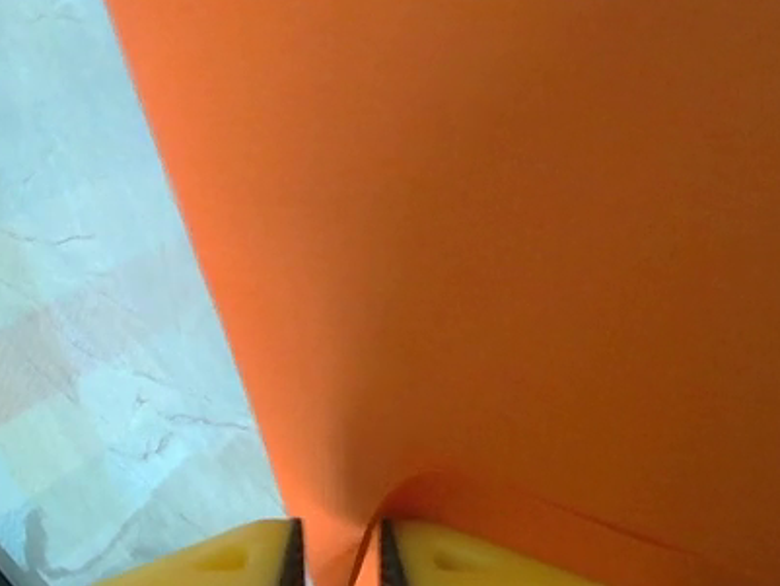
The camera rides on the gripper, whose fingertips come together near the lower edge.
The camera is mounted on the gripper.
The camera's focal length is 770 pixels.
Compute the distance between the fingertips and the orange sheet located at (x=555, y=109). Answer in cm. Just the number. 6.3
